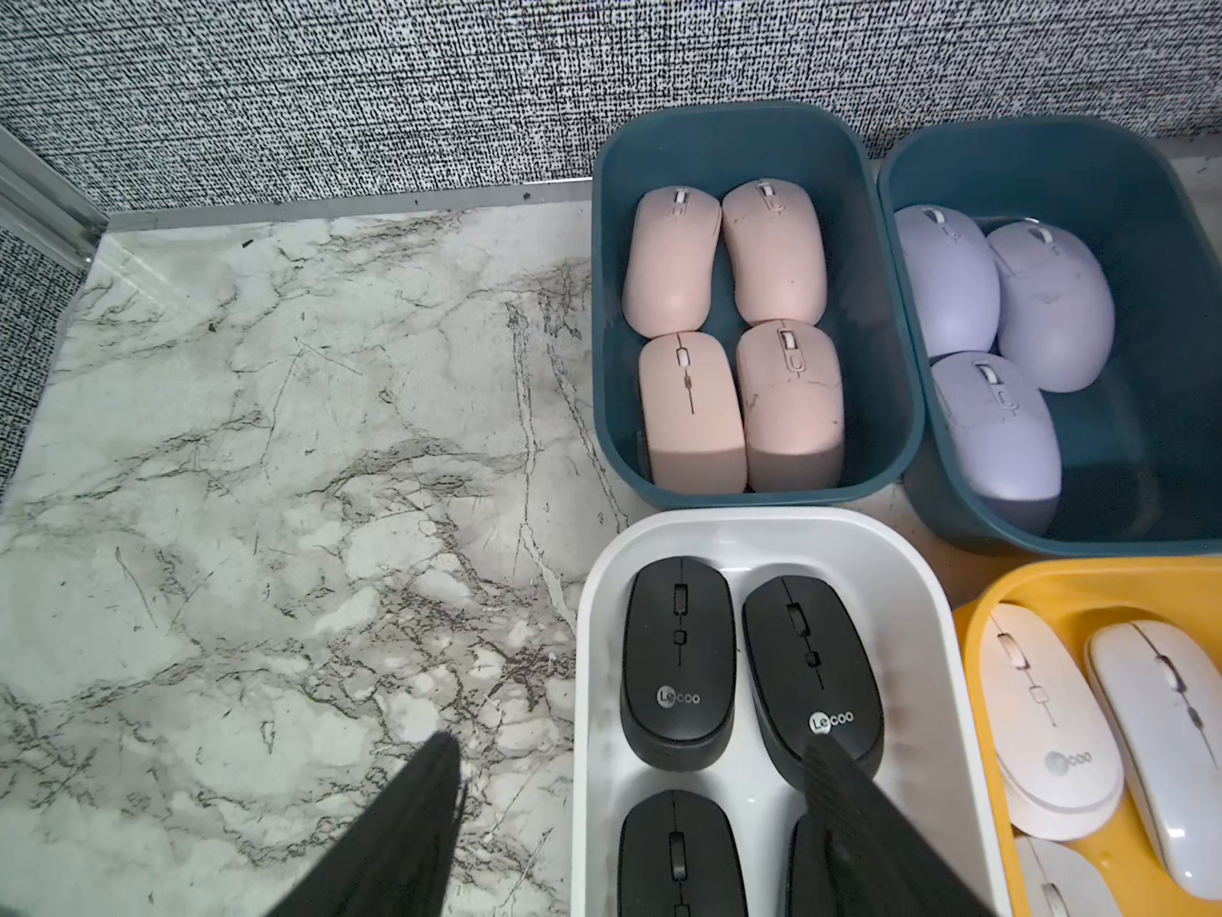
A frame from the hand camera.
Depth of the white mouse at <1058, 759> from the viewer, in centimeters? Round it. 22 centimeters or so.
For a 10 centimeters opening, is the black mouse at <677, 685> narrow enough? yes
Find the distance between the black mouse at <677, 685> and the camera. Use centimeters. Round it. That's 24 centimeters.
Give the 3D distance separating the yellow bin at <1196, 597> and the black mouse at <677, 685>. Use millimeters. ~246 millimeters
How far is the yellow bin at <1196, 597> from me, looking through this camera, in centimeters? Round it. 24 centimeters or so.
